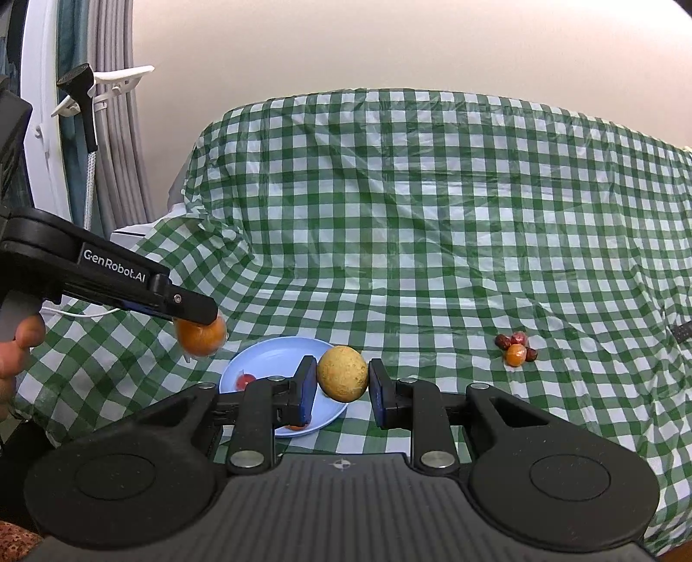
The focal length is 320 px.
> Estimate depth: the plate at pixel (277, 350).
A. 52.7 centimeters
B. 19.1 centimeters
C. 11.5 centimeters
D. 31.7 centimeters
A
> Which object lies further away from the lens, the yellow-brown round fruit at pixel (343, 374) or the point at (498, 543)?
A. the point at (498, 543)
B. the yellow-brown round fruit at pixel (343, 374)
B
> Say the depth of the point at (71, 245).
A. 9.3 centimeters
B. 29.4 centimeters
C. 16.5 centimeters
A
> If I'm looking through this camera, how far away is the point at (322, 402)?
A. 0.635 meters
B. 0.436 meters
B
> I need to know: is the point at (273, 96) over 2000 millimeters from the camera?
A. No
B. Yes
A
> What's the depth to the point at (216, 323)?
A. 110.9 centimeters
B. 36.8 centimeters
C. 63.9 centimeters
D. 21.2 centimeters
D
